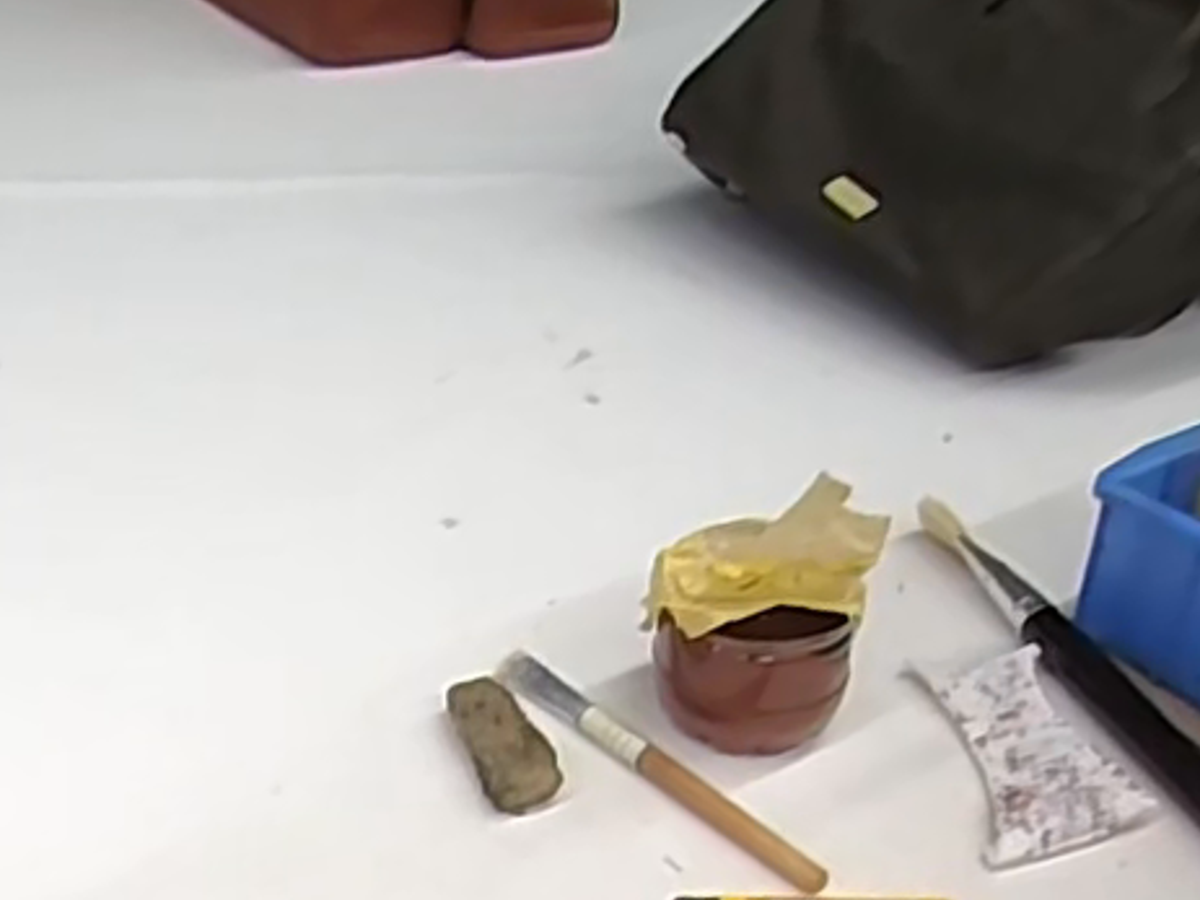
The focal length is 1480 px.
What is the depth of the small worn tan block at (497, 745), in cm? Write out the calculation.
Edge pixels: (472, 677), (535, 811)
Actual size parallel to the image plane ≈ 4.5 cm
Size in pixels = sqrt((535 - 472)^2 + (811 - 677)^2) = 148 px
Depth = focal length * actual size / size in pixels = 1480 * 4.5 / 148 = 45.0 cm
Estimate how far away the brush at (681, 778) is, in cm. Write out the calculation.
Edge pixels: (504, 661), (826, 885)
Actual size parallel to the image plane ≈ 11.9 cm
Size in pixels = sqrt((826 - 504)^2 + (885 - 661)^2) = 392 px
Depth = focal length * actual size / size in pixels = 1480 * 11.9 / 392 = 44.9 cm
